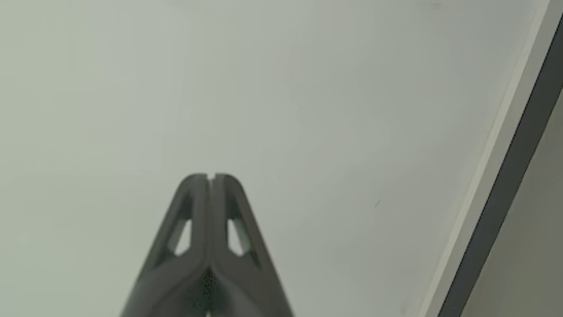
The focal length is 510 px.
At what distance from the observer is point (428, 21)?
1.952ft

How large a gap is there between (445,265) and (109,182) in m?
0.496

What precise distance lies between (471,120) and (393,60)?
0.139 m

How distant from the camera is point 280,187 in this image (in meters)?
0.665

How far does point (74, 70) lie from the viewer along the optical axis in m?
0.549

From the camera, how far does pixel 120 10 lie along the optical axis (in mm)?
528

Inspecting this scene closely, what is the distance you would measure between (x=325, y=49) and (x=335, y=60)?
0.057ft

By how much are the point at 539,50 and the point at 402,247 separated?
30.8 centimetres

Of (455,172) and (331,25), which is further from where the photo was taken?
(455,172)

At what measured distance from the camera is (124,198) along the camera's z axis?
0.633 m

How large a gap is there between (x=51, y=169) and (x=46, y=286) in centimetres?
19.3

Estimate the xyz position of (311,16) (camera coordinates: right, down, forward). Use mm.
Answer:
(31, -159, 569)

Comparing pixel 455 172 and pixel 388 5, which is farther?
pixel 455 172

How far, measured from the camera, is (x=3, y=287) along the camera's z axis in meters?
0.669

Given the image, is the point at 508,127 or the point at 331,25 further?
the point at 508,127

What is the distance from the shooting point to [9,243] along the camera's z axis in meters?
0.638

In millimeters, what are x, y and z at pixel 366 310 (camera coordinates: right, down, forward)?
(126, 231, 788)

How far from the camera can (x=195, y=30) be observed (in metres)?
0.552

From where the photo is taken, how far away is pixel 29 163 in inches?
23.22

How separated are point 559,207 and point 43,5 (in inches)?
26.50

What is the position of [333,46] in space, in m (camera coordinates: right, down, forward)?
(0.057, -0.129, 0.590)
